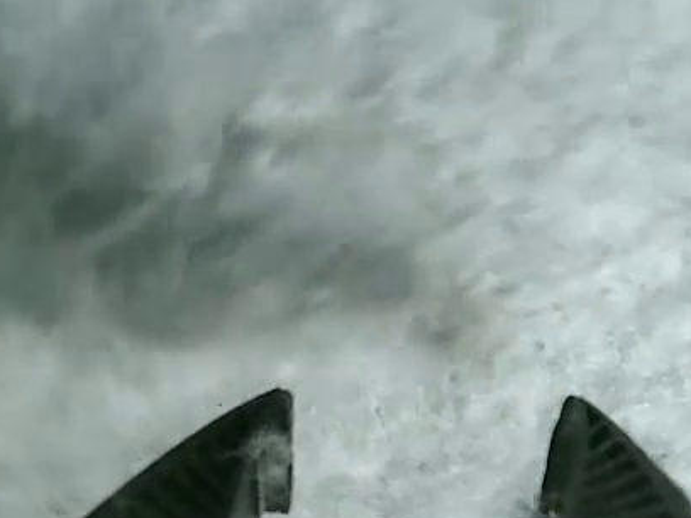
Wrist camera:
In this image, the surface at (x=490, y=293) is behind the surface at (x=307, y=77) by roughly two centimetres.
Between the surface at (x=574, y=49) and the surface at (x=304, y=478), the one more in the foreground is the surface at (x=574, y=49).
The camera's distance to the surface at (x=300, y=336) comes out to thirteen centimetres.
Taking depth into account, the surface at (x=300, y=336) and the surface at (x=304, y=478) are three centimetres apart.
Along the camera's viewing axis, the surface at (x=27, y=371) is fourteen centimetres out.
Along the camera's viewing axis, the surface at (x=117, y=310) is thirteen centimetres out.
The estimated distance from the surface at (x=117, y=310) to the surface at (x=490, y=293) is six centimetres.
